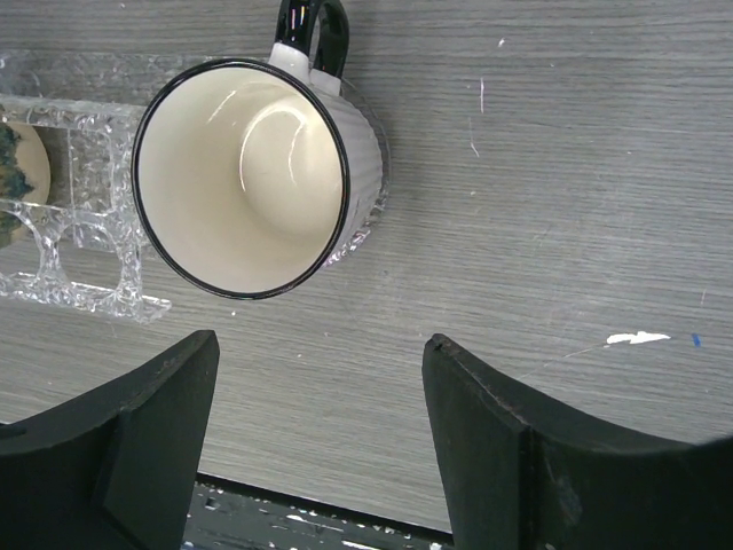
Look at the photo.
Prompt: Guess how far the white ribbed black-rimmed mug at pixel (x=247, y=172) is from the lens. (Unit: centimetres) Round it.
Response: 27

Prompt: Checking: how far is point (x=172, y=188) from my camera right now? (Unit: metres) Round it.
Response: 0.20

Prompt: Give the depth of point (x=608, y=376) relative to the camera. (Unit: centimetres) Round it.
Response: 28

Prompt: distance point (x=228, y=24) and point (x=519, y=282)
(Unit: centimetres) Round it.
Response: 21

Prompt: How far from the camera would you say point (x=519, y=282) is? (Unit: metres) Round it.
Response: 0.28

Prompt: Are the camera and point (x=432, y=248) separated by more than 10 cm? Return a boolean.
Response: True

